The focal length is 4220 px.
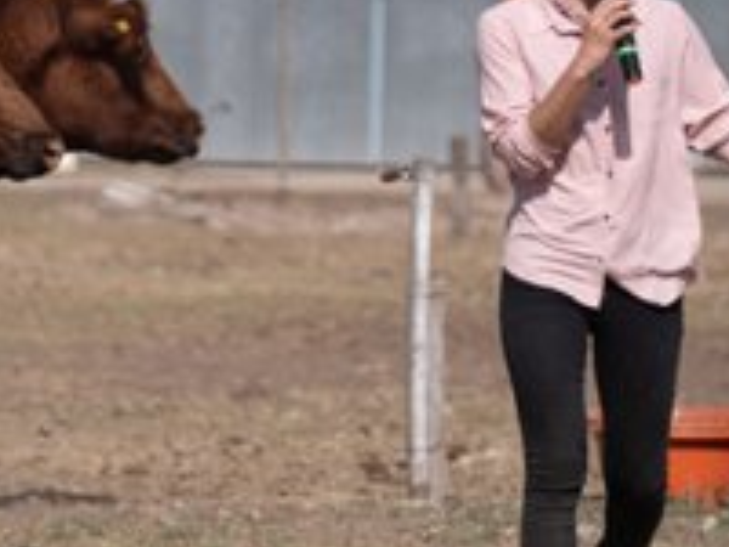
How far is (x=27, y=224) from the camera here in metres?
26.9

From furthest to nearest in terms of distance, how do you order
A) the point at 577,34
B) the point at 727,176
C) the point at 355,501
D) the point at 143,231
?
the point at 727,176, the point at 143,231, the point at 355,501, the point at 577,34

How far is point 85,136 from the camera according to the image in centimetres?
1444

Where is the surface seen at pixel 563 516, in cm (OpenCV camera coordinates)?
(45, 55, 958)

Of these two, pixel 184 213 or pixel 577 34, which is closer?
pixel 577 34

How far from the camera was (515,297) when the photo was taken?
31.1 feet

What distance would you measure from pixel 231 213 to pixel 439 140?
18.3 ft

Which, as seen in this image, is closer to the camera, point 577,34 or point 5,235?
point 577,34

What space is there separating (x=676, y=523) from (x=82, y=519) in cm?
192

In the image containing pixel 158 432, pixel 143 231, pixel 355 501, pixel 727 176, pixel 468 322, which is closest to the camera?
pixel 355 501

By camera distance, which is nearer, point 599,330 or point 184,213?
point 599,330

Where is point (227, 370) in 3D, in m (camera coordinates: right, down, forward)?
(-0.65, 0.46, 19.95)

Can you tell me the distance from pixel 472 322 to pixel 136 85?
8.14 m

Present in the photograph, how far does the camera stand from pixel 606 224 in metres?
9.45

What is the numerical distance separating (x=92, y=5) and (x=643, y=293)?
523 centimetres

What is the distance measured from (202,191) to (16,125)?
18.1 metres

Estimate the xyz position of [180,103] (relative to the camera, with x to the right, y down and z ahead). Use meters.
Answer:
(-0.64, -0.59, 14.71)

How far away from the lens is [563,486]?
953 centimetres

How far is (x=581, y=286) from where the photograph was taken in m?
9.42

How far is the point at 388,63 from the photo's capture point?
1351 inches

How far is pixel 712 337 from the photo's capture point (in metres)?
21.7

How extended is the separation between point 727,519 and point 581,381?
13.9ft

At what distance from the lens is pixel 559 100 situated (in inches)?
360
